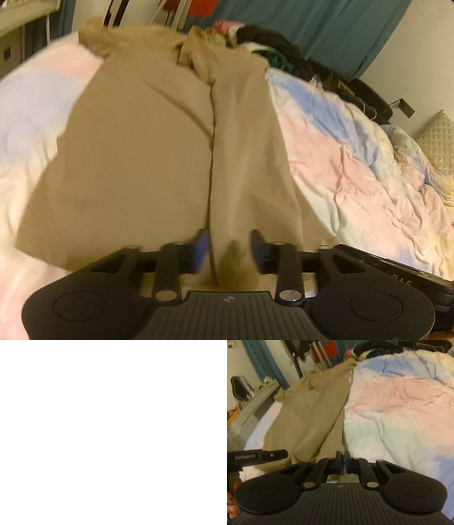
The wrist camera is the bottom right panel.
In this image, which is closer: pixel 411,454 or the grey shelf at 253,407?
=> pixel 411,454
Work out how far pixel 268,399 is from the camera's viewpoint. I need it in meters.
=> 1.675 meters
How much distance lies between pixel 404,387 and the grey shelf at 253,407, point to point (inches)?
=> 61.8 inches
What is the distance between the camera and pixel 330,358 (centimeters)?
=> 110.2 centimeters
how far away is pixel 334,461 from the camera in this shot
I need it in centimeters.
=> 9.8 centimeters
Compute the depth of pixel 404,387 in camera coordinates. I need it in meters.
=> 0.280 meters
